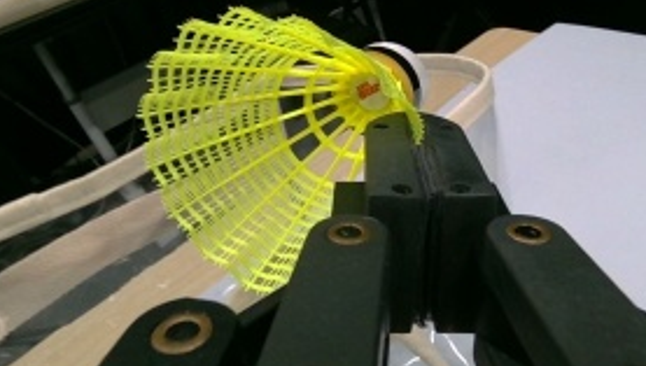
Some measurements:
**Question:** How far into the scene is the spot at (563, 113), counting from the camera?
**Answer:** 48.8 cm

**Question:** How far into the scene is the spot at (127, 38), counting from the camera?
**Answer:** 145.2 cm

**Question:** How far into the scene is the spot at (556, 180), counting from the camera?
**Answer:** 42.1 cm

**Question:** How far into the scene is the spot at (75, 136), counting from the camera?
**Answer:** 167.9 cm

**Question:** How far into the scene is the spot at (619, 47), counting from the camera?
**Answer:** 55.4 cm

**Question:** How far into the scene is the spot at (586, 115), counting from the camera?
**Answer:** 47.7 cm

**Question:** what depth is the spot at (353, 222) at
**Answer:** 7.8 cm

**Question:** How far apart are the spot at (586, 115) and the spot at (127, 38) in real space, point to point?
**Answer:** 131.2 cm

